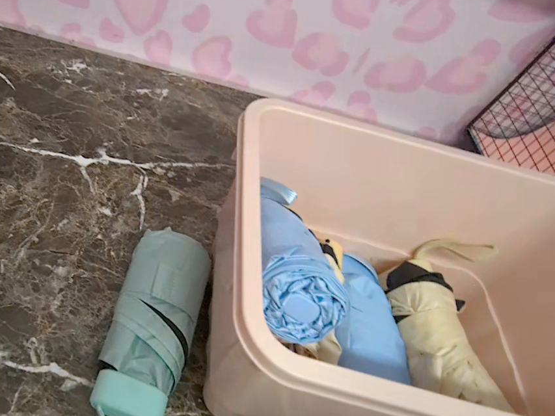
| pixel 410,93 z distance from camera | 71 cm |
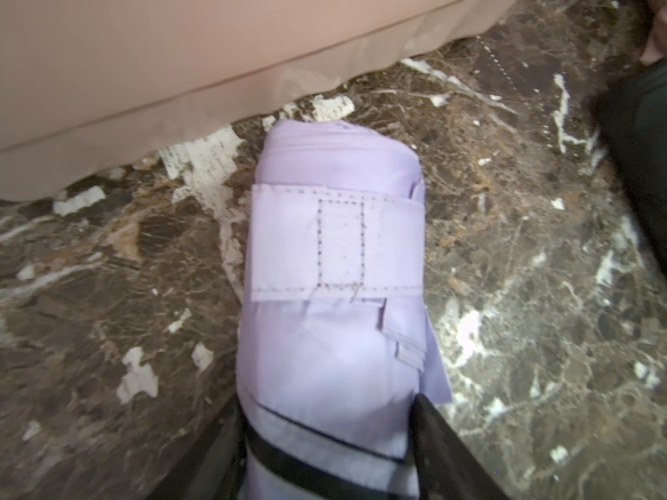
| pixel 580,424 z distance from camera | 14 cm |
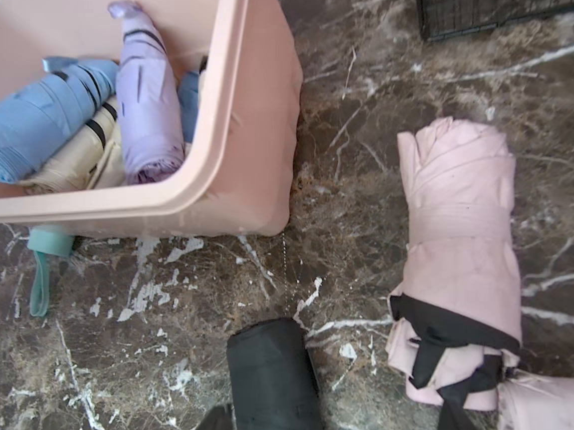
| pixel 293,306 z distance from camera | 29 cm |
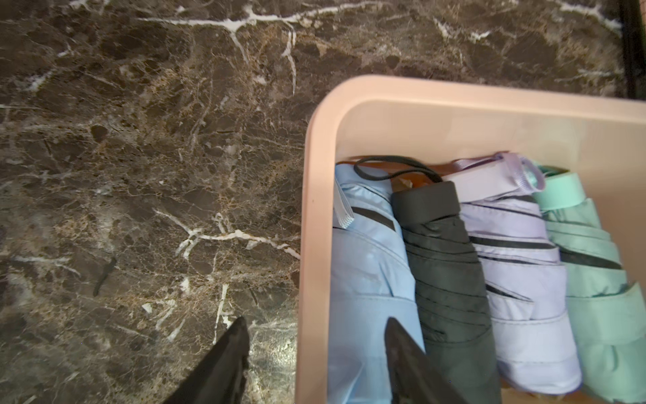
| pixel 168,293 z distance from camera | 22 cm |
